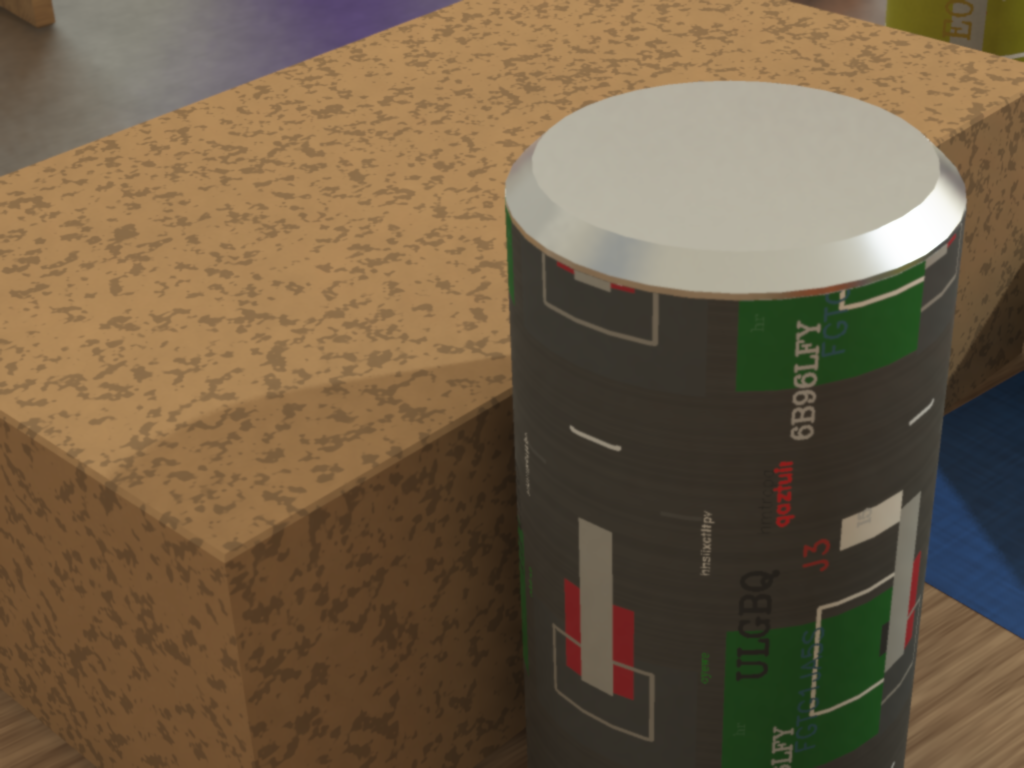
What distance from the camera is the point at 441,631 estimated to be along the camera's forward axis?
0.980 feet

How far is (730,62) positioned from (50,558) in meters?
0.199

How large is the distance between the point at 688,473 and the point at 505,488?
61mm

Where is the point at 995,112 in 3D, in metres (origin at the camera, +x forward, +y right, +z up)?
(0.382, 0.105, 0.059)

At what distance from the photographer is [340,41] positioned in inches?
98.51

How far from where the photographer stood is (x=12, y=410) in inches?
11.42

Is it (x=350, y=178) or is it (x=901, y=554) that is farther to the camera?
(x=350, y=178)

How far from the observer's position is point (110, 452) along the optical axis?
0.913 ft

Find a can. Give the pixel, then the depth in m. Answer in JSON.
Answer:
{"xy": [727, 424], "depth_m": 0.238}

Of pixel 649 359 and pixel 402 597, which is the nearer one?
pixel 649 359

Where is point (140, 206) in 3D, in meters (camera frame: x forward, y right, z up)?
(0.354, -0.075, 0.036)

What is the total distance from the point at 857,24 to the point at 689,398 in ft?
0.716

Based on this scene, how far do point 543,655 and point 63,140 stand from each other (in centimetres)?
206.9

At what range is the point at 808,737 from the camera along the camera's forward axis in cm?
27.0

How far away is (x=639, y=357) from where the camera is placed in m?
0.236

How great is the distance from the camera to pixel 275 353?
0.303m

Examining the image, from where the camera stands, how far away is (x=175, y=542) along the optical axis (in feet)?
0.862
